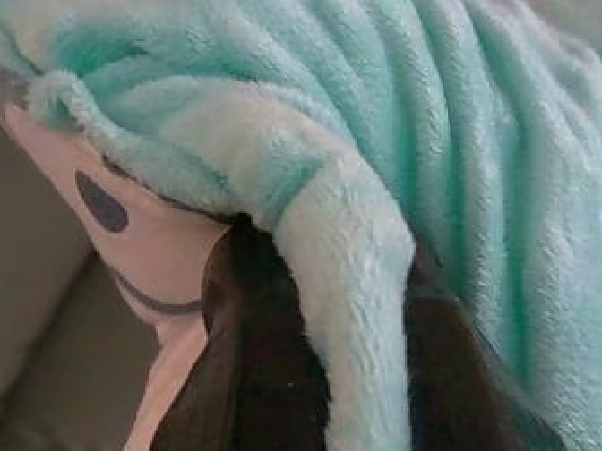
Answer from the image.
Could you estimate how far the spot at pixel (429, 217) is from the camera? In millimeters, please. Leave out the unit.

101

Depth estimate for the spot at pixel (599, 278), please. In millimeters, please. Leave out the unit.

99

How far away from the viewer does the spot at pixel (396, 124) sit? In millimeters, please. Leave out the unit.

104

